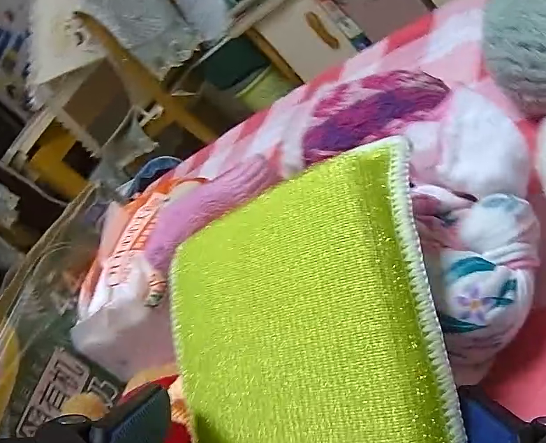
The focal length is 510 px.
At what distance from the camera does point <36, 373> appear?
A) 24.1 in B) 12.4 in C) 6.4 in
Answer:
B)
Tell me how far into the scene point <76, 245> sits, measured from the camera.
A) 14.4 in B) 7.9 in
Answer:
A)
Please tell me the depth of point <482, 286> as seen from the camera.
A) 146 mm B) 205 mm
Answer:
A)
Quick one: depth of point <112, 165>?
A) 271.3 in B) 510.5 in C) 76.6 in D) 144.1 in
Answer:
C)
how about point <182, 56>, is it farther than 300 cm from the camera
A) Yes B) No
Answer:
B)
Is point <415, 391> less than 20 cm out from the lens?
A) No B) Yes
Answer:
B)
